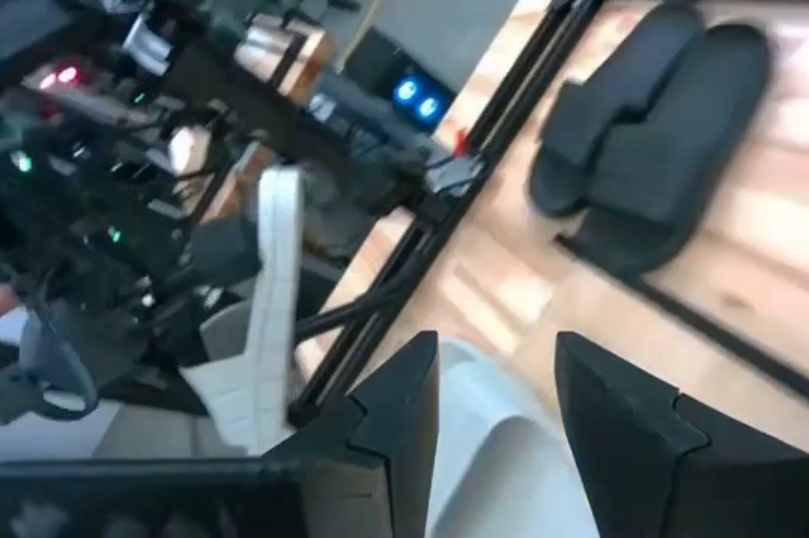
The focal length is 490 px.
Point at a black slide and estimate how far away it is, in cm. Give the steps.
Location: (663, 155)
Edges: (633, 125), (722, 172)
Size in the image = √((722 − 633)² + (172 − 125)²) = 101 px
Physical size ≈ 9.0 cm
Depth = focal length × physical size ÷ size in the image = 490 × 9.0 ÷ 101 = 43.7 cm
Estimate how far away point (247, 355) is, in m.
0.34
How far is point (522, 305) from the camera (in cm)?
56.5
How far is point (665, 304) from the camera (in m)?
0.29
